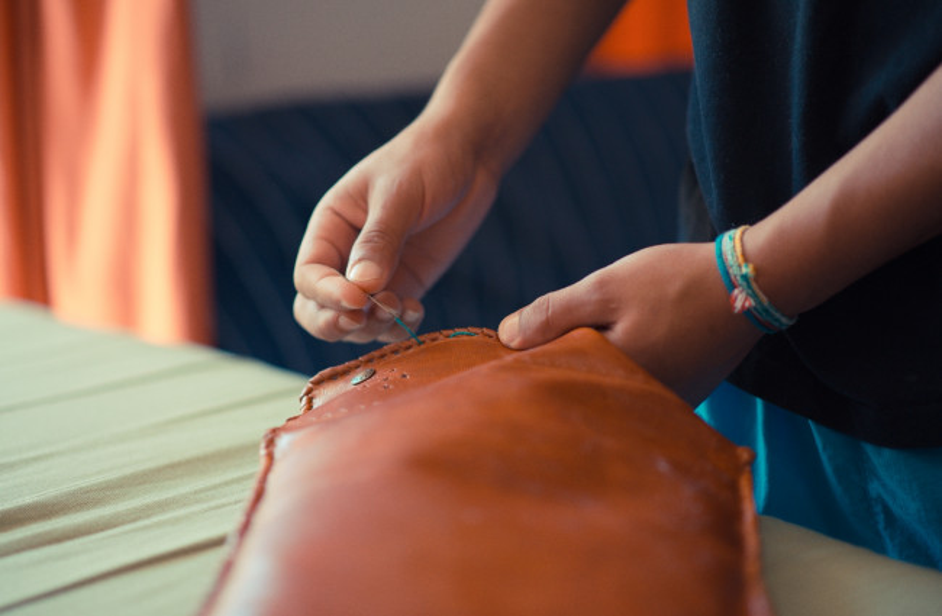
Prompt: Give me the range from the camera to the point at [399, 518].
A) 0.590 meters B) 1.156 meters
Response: A

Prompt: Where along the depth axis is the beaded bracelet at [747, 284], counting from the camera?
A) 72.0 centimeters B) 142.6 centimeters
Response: A

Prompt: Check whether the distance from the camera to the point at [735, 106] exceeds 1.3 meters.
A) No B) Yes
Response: A

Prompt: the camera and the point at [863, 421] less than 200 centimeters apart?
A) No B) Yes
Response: B

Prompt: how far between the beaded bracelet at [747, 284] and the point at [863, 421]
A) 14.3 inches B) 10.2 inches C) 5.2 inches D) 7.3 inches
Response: C

